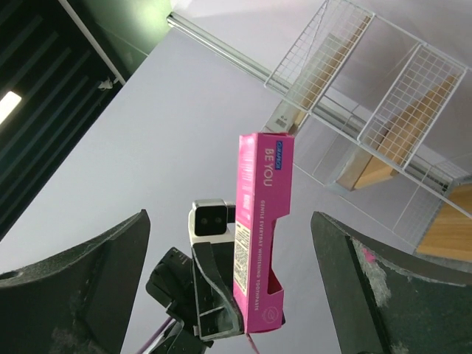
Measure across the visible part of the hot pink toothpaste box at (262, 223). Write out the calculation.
Actual span ~ 15.8 cm
Opposite edges: (256, 332), (267, 134)
Span in pixels = sqrt((267 - 256)**2 + (332 - 134)**2) = 198 px
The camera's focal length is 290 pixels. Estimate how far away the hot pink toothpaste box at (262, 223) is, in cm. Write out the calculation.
Depth = focal length * actual span / span in pixels = 290 * 15.8 / 198 = 23.1 cm
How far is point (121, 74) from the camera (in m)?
2.383
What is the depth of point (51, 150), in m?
2.332
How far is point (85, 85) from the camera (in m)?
2.300
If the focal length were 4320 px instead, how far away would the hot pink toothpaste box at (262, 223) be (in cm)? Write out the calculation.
Depth = focal length * actual span / span in pixels = 4320 * 15.8 / 198 = 344.7 cm
